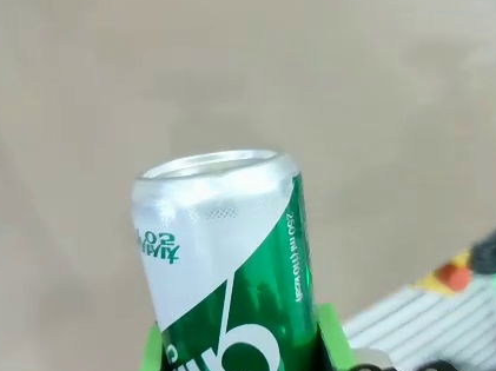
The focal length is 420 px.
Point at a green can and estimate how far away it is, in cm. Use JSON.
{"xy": [219, 217], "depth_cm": 10.3}
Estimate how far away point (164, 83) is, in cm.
38.5
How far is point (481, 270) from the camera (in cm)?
59.2
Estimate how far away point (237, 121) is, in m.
0.403
